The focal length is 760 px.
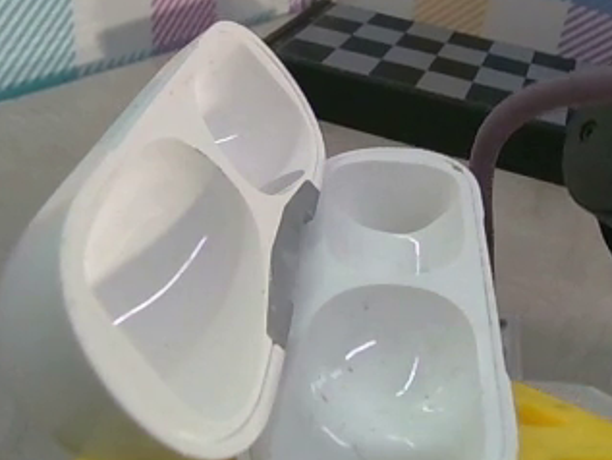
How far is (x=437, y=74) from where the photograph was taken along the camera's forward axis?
61.5 centimetres

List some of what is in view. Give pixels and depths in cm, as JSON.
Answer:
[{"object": "white charging case", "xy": [381, 422], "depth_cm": 6.2}]

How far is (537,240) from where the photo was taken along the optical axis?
50.0 centimetres

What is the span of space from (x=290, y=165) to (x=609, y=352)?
0.374m

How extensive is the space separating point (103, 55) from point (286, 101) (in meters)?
0.636

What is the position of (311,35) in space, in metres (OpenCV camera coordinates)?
(0.005, -0.171, 0.658)

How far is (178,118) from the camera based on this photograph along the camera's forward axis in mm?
70

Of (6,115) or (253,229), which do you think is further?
(6,115)

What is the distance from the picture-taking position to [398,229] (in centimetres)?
9.5

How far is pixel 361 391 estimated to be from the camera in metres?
0.065

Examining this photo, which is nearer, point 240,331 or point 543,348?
point 240,331

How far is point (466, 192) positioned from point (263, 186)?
26mm

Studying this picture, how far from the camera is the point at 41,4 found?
61.4 cm

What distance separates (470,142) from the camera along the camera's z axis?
57.8 centimetres

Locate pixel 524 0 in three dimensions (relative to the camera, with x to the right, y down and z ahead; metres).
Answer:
(0.229, -0.239, 0.760)

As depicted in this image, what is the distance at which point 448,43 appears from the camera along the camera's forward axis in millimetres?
679

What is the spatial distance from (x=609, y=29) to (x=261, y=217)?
2.431 ft

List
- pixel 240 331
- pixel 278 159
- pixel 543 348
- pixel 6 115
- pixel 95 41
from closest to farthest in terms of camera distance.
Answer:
pixel 240 331 → pixel 278 159 → pixel 543 348 → pixel 6 115 → pixel 95 41
